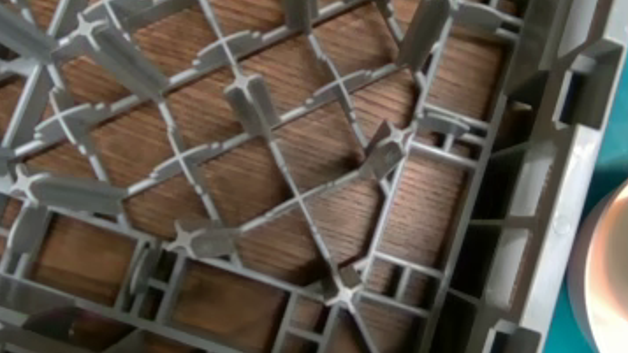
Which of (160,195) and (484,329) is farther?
(160,195)

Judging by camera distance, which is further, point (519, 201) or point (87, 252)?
point (87, 252)

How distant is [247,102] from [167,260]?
0.109m

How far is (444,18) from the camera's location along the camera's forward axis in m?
0.196

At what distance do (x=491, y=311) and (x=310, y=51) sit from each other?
150 millimetres

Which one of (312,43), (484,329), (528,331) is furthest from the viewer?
(312,43)

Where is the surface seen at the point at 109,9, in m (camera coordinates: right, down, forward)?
(-0.084, -0.069, 0.245)

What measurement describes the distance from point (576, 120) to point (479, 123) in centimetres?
6.7

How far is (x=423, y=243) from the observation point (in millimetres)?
265

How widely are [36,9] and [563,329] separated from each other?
0.292m

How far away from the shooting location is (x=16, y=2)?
0.865 feet

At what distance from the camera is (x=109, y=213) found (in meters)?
0.251

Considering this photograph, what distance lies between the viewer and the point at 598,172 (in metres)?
0.268

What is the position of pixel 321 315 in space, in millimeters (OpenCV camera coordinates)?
(4, 64, 261)

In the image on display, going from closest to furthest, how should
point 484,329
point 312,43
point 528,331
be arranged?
point 528,331
point 484,329
point 312,43

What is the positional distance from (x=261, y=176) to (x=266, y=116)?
5.5cm

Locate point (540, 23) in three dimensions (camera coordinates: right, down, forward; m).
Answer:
(0.096, -0.065, 0.235)

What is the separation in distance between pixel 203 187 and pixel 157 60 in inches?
2.71

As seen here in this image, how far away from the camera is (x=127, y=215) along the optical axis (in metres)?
0.269

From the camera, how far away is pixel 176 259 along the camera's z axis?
265 millimetres

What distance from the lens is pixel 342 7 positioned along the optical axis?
10.45 inches

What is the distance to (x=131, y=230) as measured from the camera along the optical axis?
25.5 centimetres

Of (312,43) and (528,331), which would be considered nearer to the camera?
(528,331)
